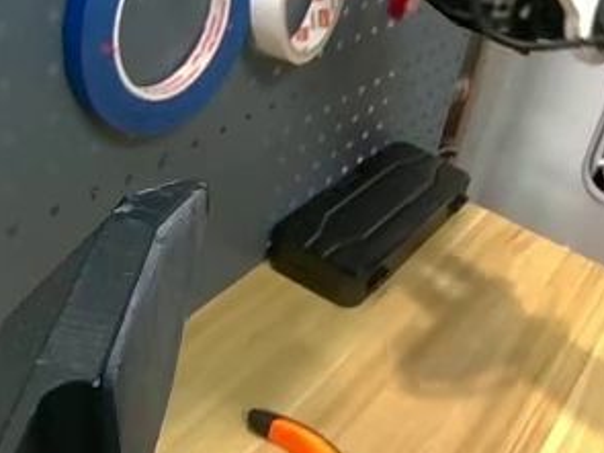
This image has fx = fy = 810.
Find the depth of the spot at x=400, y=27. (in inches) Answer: Its depth is about 23.6 in.
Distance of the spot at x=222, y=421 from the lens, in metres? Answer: Close to 0.472 m.
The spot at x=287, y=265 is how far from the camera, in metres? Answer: The spot at x=287, y=265 sits about 0.571 m away.
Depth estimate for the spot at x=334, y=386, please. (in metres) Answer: 0.495 m or so.
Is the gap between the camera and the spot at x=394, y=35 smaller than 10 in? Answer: no
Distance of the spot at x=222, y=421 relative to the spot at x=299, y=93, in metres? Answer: It's about 0.202 m.
